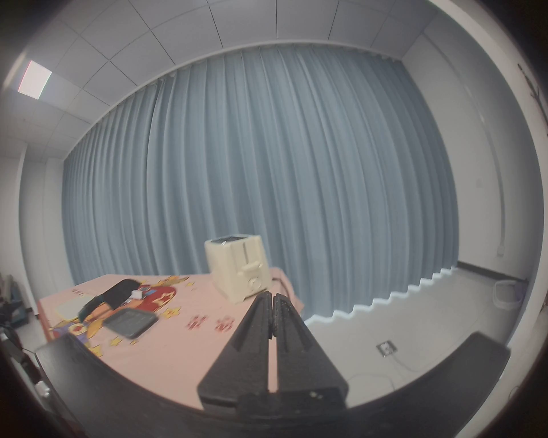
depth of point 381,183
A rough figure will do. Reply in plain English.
41 inches.

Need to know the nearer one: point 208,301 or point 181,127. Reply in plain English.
Looks like point 208,301.

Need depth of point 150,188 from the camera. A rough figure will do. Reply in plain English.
43 inches.

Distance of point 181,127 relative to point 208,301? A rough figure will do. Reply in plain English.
About 56 inches.

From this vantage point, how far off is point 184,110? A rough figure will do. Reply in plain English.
42 inches or so.

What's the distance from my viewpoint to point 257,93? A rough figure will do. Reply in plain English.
The camera is 43 inches from point 257,93.

